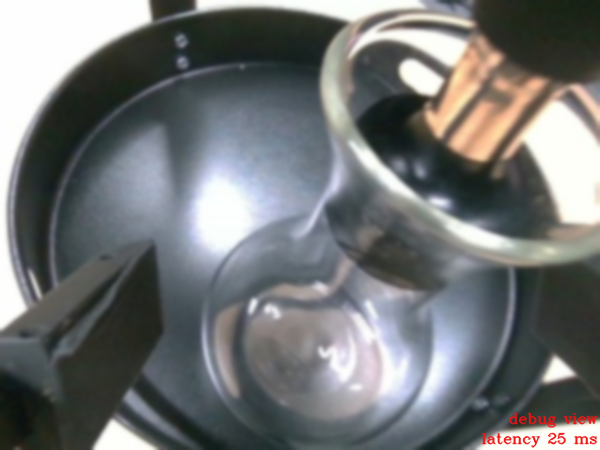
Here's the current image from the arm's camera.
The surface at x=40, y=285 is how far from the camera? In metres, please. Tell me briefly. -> The scene depth at the surface at x=40, y=285 is 0.158 meters.
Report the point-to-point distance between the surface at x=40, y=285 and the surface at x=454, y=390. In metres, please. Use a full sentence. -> As the crow flies, the surface at x=40, y=285 to the surface at x=454, y=390 is 0.181 meters.
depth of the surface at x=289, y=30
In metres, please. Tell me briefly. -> The surface at x=289, y=30 is at a depth of 0.257 meters.
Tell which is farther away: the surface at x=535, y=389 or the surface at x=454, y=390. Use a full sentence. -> Between the surface at x=535, y=389 and the surface at x=454, y=390, the one lying at greater depth is the surface at x=454, y=390.
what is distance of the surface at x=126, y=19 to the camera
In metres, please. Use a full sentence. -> From where the picture was taken, the surface at x=126, y=19 is about 0.276 meters away.
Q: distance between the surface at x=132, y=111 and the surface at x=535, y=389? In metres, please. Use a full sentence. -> The distance of the surface at x=132, y=111 from the surface at x=535, y=389 is about 0.238 meters.
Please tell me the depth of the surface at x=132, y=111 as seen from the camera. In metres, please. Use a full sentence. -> The picture puts the surface at x=132, y=111 at a depth of 0.232 meters.
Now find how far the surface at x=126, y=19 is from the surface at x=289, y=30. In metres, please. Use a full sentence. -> Measured point to point, the surface at x=289, y=30 and the surface at x=126, y=19 are 0.114 meters apart.
